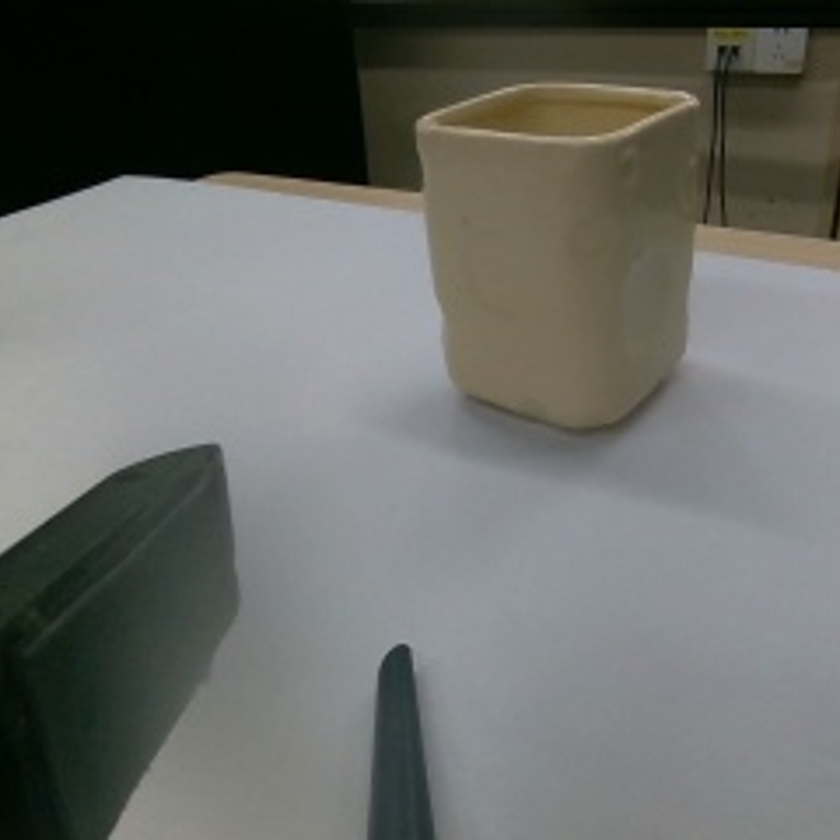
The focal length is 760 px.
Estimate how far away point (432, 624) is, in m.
0.212
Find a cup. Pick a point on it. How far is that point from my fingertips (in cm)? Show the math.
Where the fingertips would meet: pixel (590, 462), depth ≈ 11.2 cm
Cup: pixel (561, 162), depth ≈ 22.7 cm
Ahead = object depth - fingertip depth = 22.7 - 11.2 = 11.5 cm
Right of the fingertips ≈ 0.1 cm
Down from the fingertips ≈ -8.3 cm
Total distance = √(ahead² + right² + down²) = √(11.5² + 0.1² + (-8.3)²) = 14.2 cm
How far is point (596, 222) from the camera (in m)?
0.236
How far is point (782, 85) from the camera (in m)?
1.348
